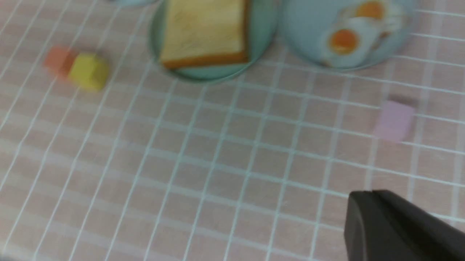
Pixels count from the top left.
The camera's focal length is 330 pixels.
teleop here, will the fried egg at (x=351, y=37) fit between the pads at 3.8 cm open? Answer yes or no. Answer: no
camera to the fried egg at (x=351, y=37) distance pls Answer: 45.0 cm
